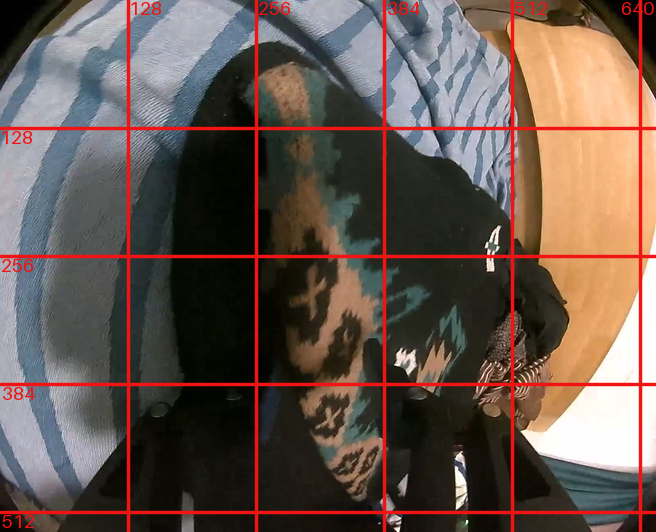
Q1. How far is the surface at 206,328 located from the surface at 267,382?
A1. 31 mm

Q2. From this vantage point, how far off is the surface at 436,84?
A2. 148 mm

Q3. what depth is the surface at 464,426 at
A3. 61 mm

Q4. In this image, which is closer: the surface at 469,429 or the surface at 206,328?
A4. the surface at 469,429

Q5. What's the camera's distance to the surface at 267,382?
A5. 86 mm

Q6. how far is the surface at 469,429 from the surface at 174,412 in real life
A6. 99 mm

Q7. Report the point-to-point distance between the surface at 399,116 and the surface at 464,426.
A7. 175 mm

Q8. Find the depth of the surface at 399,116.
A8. 139 mm

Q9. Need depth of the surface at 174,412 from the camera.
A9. 67 mm

